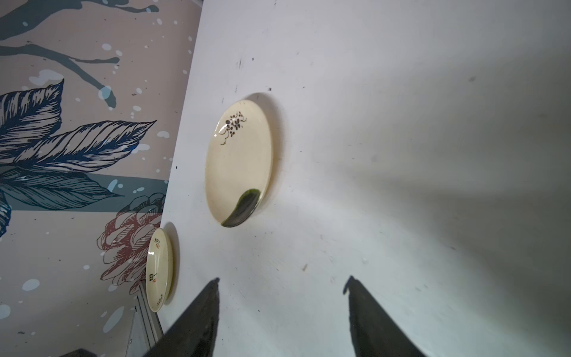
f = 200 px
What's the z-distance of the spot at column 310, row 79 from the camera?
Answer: The camera is 203 millimetres from the spot at column 310, row 79.
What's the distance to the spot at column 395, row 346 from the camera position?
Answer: Around 60 millimetres.
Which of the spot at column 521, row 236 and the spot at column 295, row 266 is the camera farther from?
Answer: The spot at column 295, row 266, it's more distant.
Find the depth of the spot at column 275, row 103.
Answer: Its depth is about 238 millimetres.
